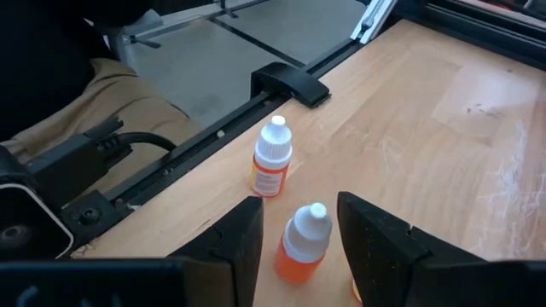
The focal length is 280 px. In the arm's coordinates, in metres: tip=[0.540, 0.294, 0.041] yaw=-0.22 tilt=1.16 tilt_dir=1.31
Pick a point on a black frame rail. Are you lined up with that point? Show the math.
Black frame rail: pixel (229, 122)
Spot straight below the gripper: (288, 246)
Gap right in the picture ≈ -0.040 m
Gap up in the picture ≈ 0.085 m
Picture right, in the arm's axes = (cos(yaw), sin(yaw)) = (cos(-0.22), sin(-0.22)) = (0.976, -0.218)
Picture up, in the arm's axes = (-sin(yaw), cos(yaw)) = (0.218, 0.976)
Move = gap right × picture right + gap up × picture up = -0.040 × (0.976, -0.218) + 0.085 × (0.218, 0.976) = (-0.021, 0.092) m
New position = tip + move = (0.540, 0.294) + (-0.021, 0.092) = (0.519, 0.386) m
Length of the move = √((-0.021)² + 0.092²) = 0.094 m
Lined up (within 0.02 m)? 0.094 ≥ 0.02, so no
